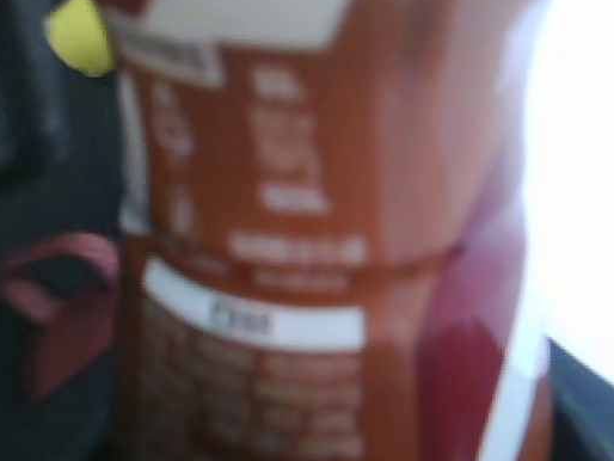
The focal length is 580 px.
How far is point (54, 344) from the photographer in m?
0.277

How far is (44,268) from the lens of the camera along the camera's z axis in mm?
298

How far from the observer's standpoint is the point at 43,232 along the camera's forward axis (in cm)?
31.3

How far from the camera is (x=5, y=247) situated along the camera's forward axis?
288mm

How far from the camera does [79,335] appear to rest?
10.83 inches

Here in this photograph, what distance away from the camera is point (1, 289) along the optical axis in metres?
0.275

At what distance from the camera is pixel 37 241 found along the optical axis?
1.001ft
